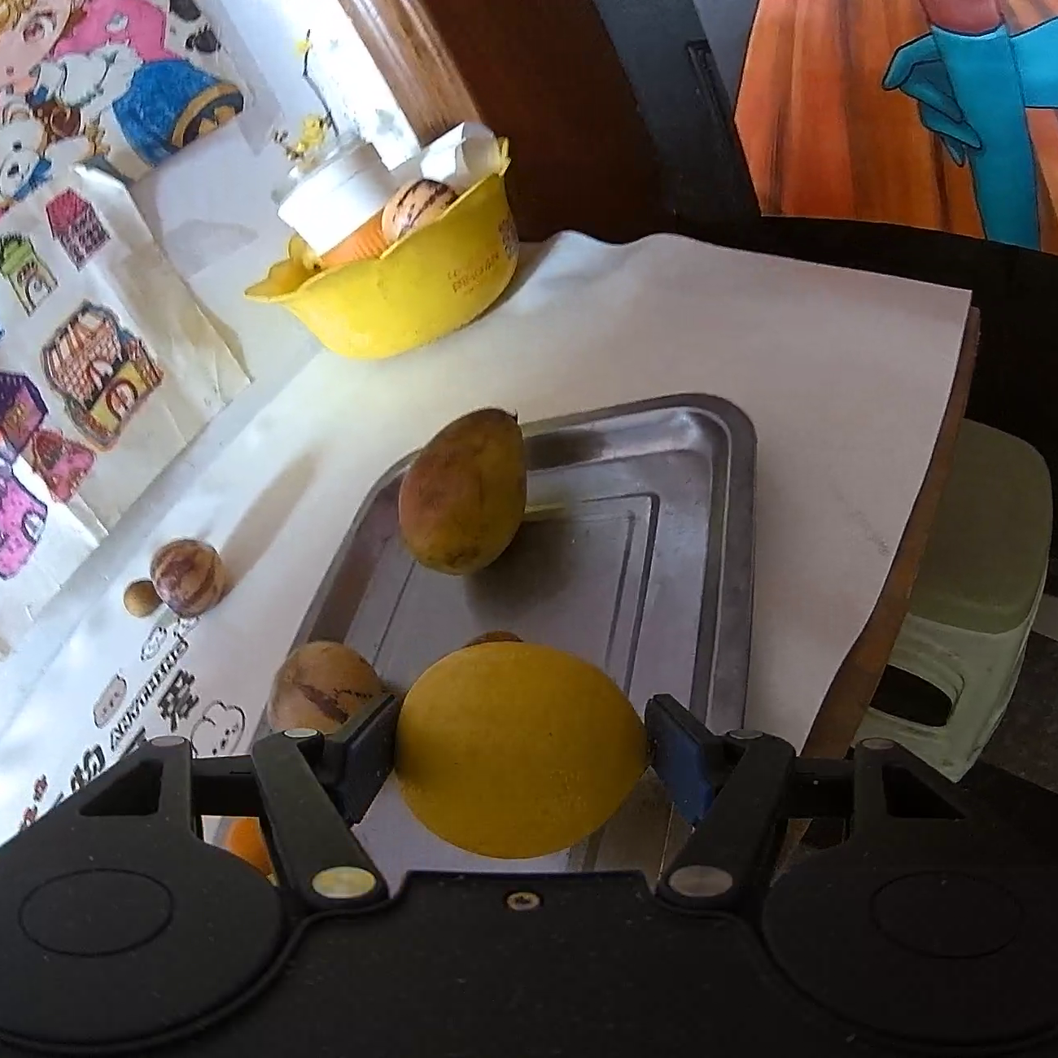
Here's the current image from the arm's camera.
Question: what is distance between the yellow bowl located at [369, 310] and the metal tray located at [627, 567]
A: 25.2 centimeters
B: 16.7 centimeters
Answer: A

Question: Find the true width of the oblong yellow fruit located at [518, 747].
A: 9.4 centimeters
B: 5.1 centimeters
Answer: B

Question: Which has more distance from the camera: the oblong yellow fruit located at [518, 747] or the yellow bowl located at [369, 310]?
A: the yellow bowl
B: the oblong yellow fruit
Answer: A

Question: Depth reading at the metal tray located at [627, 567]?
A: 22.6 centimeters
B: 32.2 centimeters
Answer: A

